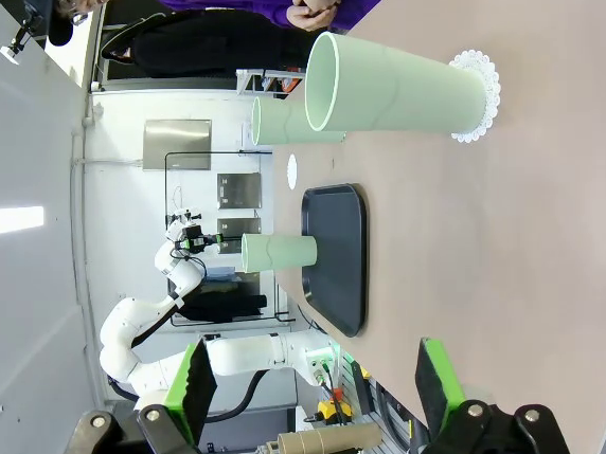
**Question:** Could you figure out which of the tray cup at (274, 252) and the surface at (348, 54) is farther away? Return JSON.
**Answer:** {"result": "tray cup at (274, 252)"}

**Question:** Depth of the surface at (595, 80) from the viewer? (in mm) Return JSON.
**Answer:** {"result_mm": 205}

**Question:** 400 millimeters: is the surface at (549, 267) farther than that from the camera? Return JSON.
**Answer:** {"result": false}

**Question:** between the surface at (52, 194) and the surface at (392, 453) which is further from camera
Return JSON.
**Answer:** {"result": "surface at (52, 194)"}

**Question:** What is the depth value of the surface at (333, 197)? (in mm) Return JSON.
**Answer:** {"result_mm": 729}

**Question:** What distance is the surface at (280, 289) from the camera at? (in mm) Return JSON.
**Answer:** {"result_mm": 4583}

